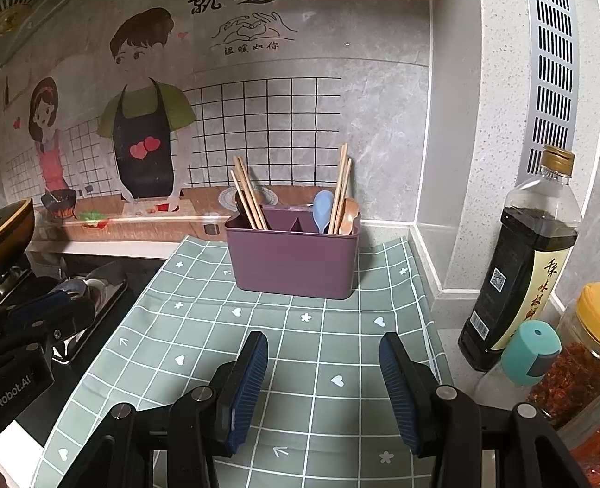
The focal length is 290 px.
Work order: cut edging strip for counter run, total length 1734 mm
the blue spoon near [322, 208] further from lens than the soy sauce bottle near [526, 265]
yes
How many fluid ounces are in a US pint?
16 US fluid ounces
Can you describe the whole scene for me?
It's a kitchen counter covered with a green checked mat, with a purple holder of chopsticks and spoons at the back. A dark sauce bottle and some jars stand on the right, and a cooking area is on the left. The wall behind has cartoon figures and Chinese writing, and black gripper fingers show at the bottom.
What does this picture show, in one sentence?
A robot's view of a kitchen counter with a utensil holder, a sauce bottle and jars, in front of a wall decorated with cartoon people.
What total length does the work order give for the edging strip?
1734 mm
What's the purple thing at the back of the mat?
It's a utensil holder.
